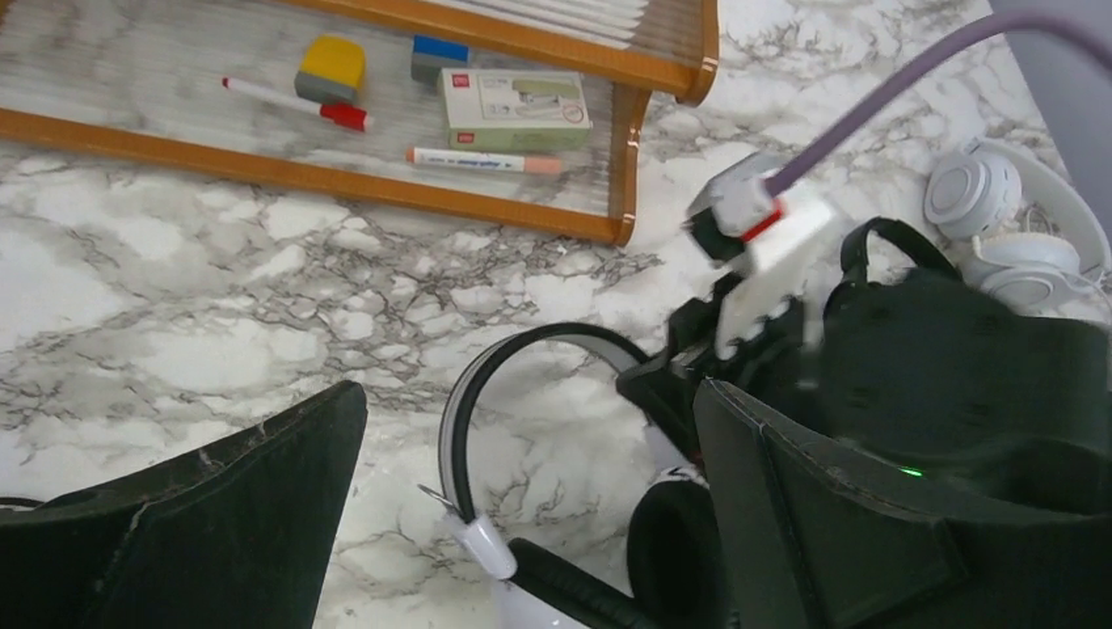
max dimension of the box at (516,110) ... 10.9 centimetres.
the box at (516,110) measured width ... 6.2 centimetres.
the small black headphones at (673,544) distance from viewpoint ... 32.8 centimetres.
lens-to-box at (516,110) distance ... 43.6 centimetres.
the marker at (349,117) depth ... 42.9 centimetres.
